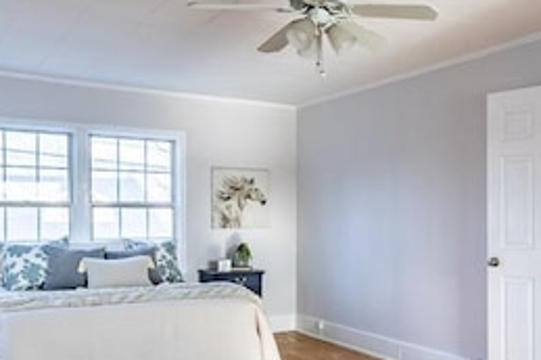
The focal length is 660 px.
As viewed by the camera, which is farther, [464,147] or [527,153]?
[464,147]

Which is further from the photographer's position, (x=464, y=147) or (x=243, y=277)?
(x=243, y=277)

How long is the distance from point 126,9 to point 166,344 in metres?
2.09

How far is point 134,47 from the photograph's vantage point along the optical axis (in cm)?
529

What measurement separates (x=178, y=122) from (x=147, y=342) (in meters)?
3.05

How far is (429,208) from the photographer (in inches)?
210

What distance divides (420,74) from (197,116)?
255cm

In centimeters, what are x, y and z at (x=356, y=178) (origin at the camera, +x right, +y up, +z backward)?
(84, 1, -643)

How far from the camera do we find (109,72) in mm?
6225

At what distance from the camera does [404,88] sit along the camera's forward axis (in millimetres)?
5734

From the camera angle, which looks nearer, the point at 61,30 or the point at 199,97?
the point at 61,30

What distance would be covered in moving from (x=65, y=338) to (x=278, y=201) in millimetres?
3531

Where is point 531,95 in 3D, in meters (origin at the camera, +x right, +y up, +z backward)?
(1.71, 0.57, -4.16)

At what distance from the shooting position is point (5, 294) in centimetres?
519

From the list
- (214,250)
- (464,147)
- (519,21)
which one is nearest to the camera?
(519,21)

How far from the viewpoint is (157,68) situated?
594 cm

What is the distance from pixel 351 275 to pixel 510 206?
2.48m

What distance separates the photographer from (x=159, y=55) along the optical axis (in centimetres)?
549

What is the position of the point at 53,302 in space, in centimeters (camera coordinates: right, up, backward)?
(-133, -80, -451)

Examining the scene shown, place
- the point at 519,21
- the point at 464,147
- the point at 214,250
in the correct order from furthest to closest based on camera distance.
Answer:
the point at 214,250 → the point at 464,147 → the point at 519,21

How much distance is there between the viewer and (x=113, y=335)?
4.38 m

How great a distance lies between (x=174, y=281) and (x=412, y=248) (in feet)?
6.75

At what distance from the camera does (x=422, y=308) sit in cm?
535
